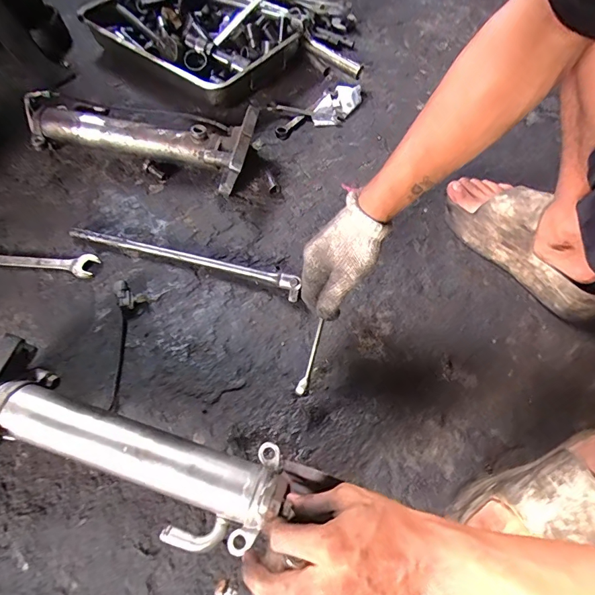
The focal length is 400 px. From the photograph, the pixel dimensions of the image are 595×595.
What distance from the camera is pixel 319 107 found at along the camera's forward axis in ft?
2.541

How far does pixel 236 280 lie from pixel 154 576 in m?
0.355

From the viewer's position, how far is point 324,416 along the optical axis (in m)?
0.489

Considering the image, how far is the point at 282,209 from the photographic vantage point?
0.654m

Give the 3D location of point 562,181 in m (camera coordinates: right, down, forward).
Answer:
(0.331, -0.145, 0.498)

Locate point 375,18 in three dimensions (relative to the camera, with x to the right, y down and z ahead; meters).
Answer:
(0.187, -0.673, 0.963)

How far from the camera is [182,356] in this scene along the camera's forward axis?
515 mm

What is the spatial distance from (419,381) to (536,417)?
0.151 meters

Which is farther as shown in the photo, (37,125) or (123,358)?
(37,125)

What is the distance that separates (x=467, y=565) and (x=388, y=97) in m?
0.817

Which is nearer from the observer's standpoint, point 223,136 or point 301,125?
point 223,136

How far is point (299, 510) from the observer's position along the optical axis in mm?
346

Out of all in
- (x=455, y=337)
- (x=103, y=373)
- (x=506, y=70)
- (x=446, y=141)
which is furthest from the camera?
(x=455, y=337)

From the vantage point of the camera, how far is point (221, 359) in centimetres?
51.7

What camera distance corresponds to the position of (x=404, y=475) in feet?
1.510

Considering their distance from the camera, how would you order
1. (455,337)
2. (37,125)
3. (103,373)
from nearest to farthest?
(103,373) → (455,337) → (37,125)

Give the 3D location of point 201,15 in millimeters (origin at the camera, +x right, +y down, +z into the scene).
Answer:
(-199, -587, 831)

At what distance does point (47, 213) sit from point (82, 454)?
410 mm

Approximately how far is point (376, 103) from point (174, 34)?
427 mm

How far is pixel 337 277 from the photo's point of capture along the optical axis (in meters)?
0.436

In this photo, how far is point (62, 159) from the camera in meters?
0.675

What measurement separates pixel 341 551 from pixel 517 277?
491 mm

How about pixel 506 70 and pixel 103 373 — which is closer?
pixel 506 70
